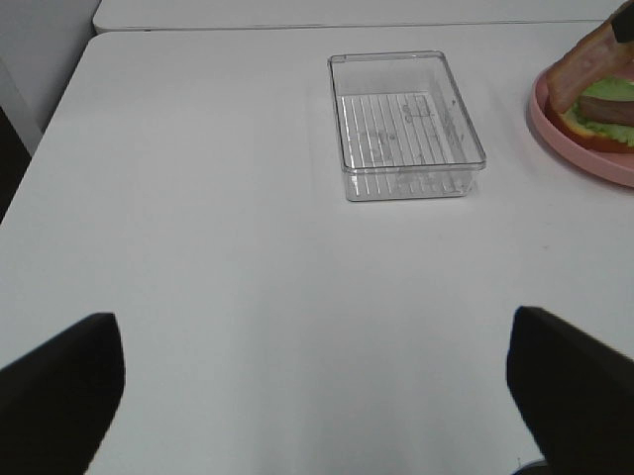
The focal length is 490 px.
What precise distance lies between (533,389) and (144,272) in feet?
1.223

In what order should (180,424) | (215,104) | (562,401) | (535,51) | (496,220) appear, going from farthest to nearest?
(535,51)
(215,104)
(496,220)
(180,424)
(562,401)

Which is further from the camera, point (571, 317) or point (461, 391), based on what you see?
point (571, 317)

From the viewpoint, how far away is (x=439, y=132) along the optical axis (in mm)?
550

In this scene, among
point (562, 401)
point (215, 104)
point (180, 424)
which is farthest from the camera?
point (215, 104)

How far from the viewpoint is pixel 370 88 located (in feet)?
1.943

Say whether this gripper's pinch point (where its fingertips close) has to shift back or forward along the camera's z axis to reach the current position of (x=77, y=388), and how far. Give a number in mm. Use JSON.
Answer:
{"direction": "back", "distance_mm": 22}

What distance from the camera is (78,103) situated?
1.909ft

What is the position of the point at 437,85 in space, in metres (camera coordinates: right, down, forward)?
(0.141, -0.150, 0.565)

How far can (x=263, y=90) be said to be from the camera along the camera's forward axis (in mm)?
600

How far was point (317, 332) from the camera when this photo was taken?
0.389 m

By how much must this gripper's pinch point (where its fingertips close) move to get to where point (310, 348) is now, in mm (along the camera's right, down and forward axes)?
(-3, 72, 259)

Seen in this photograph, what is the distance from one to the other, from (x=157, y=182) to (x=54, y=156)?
0.395 ft

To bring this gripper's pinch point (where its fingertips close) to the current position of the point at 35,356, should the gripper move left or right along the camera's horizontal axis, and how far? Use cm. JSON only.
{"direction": "left", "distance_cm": 5.3}

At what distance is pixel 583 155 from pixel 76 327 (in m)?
0.508

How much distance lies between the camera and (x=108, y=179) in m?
0.500

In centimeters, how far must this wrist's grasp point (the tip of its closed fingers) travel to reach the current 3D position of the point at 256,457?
24.8

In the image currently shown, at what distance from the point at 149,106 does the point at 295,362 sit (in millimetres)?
364

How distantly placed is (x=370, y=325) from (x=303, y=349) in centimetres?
5.8

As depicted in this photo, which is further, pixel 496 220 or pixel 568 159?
pixel 568 159

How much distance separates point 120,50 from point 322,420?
21.48 inches

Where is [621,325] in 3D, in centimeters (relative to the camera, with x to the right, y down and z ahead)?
(24.6, 8.8, 39.5)

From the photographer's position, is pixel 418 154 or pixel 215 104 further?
pixel 215 104

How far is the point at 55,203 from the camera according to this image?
1.570 feet

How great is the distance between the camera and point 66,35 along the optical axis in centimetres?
63.4

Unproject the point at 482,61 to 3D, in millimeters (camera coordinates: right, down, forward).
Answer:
(218, -200, 640)

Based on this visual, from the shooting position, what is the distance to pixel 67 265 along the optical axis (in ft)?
1.413
